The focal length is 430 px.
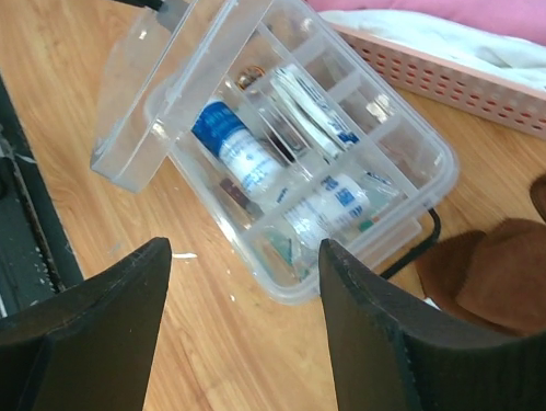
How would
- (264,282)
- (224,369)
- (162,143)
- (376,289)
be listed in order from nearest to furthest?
(376,289) → (162,143) → (264,282) → (224,369)

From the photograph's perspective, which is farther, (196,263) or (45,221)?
(45,221)

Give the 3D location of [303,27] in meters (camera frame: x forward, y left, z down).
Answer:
(0.332, -0.024, -0.140)

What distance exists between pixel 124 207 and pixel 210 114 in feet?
0.670

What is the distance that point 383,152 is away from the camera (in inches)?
12.03

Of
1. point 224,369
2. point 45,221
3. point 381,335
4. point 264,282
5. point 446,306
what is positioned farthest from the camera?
point 45,221

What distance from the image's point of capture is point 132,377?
11.0 cm

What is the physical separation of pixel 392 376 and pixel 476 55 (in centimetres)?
34.8

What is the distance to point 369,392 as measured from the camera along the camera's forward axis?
0.281 ft

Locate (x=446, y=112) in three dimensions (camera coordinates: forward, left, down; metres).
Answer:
(0.422, -0.172, -0.092)

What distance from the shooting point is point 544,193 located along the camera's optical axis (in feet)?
1.261

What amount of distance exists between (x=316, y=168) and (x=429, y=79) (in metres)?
0.165

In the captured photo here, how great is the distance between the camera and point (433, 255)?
388 mm

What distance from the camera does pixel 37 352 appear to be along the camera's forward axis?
63 mm

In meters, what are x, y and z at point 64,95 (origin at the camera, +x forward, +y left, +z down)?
(0.522, 0.263, -0.138)

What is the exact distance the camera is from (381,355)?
0.250ft

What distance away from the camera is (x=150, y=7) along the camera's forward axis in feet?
0.806

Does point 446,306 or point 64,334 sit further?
point 446,306

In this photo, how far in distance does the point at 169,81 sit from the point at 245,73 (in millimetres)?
173

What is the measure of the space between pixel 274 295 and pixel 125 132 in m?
0.159

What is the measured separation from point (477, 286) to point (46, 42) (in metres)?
0.580

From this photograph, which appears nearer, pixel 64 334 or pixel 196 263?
pixel 64 334

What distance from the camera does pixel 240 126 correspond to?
0.321 m
